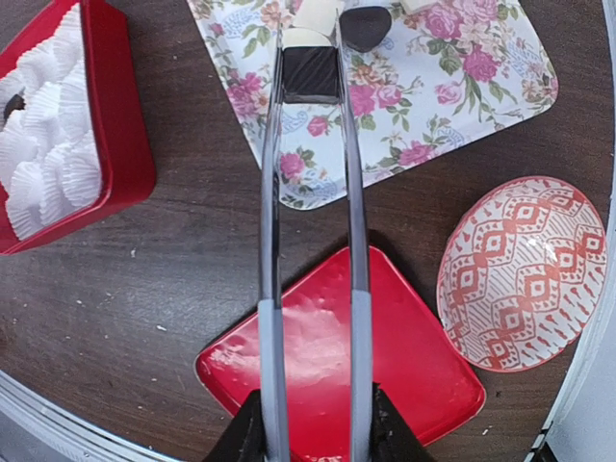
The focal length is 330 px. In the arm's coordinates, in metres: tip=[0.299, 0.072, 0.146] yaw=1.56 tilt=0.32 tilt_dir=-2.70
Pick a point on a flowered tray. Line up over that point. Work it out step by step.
Flowered tray: at (460, 71)
Going straight down, the gripper lands at: (344, 283)
Error right in the image ~ 0.082 m
Error up in the image ~ 0.144 m
Image right, in the arm's axes = (cos(yaw), sin(yaw)) = (cos(1.56), sin(1.56)) = (0.011, 1.000)
Image up, in the arm's axes = (-sin(yaw), cos(yaw)) = (-1.000, 0.011)
Move = error right * image right + error up * image up = 0.082 * (0.011, 1.000) + 0.144 * (-1.000, 0.011) = (-0.143, 0.084) m
New position = tip + move = (0.299, 0.072) + (-0.143, 0.084) = (0.156, 0.156) m
Length of the move = sqrt((-0.143)**2 + 0.084**2) = 0.166 m
Already lined up (within 0.02 m)? 0.166 >= 0.02, so no
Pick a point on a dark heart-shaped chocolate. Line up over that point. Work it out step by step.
Dark heart-shaped chocolate: at (364, 26)
Going straight down, the gripper lands at: (344, 283)
Error right in the image ~ 0.018 m
Error up in the image ~ 0.167 m
Image right, in the arm's axes = (cos(yaw), sin(yaw)) = (cos(1.56), sin(1.56)) = (0.011, 1.000)
Image up, in the arm's axes = (-sin(yaw), cos(yaw)) = (-1.000, 0.011)
Move = error right * image right + error up * image up = 0.018 * (0.011, 1.000) + 0.167 * (-1.000, 0.011) = (-0.167, 0.020) m
New position = tip + move = (0.299, 0.072) + (-0.167, 0.020) = (0.132, 0.092) m
Length of the move = sqrt((-0.167)**2 + 0.020**2) = 0.168 m
Already lined up (within 0.02 m)? 0.168 >= 0.02, so no
